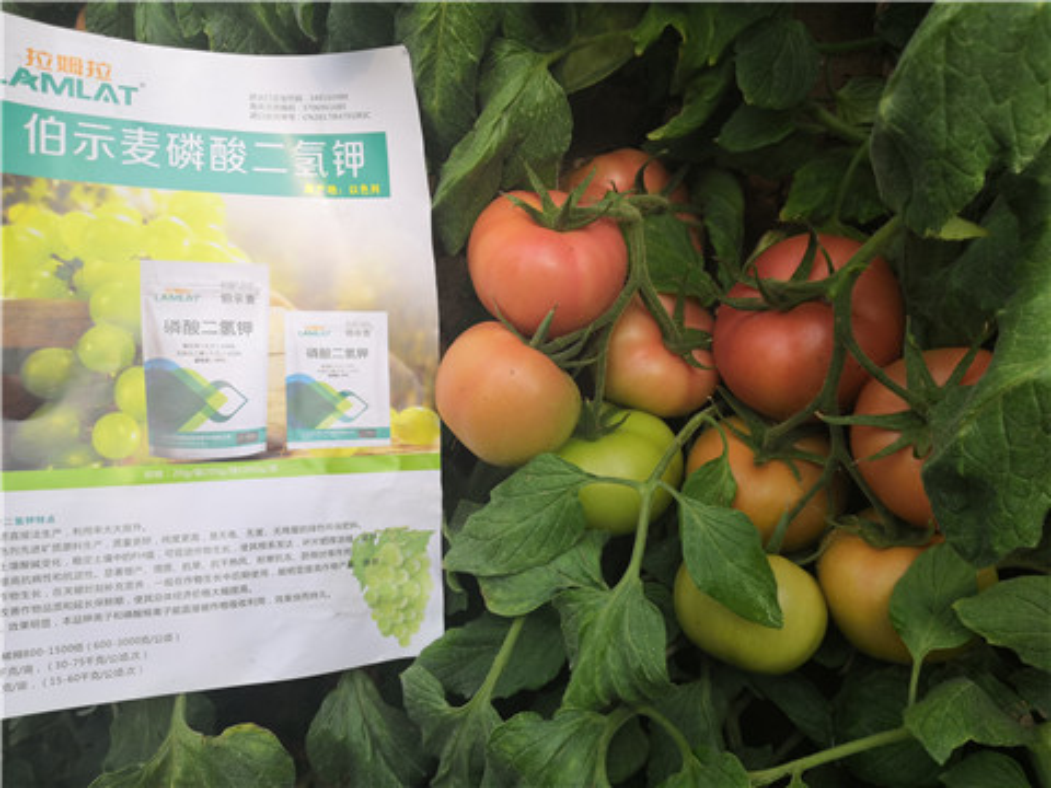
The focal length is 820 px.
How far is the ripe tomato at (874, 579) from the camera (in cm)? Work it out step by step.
Edges: (817, 580), (997, 580)
Real size ≈ 9.0 cm
Size in pixels = 997 - 817 = 180 px
Depth = focal length · real size / size in pixels = 820 · 9.0 / 180 = 41.0 cm
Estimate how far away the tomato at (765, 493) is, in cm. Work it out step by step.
Edges: (703, 430), (827, 528)
Real size ≈ 8.1 cm
Size in pixels = √((827 - 703)² + (528 - 430)²) = 158 px
Depth = focal length · real size / size in pixels = 820 · 8.1 / 158 = 42.0 cm
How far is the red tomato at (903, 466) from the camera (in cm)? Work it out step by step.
Edges: (965, 347), (904, 521)
Real size ≈ 8.8 cm
Size in pixels = √((965 - 904)² + (521 - 347)²) = 184 px
Depth = focal length · real size / size in pixels = 820 · 8.8 / 184 = 39.2 cm
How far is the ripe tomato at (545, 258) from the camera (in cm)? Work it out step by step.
Edges: (467, 264), (628, 264)
Real size ≈ 8.1 cm
Size in pixels = 628 - 467 = 161 px
Depth = focal length · real size / size in pixels = 820 · 8.1 / 161 = 41.3 cm
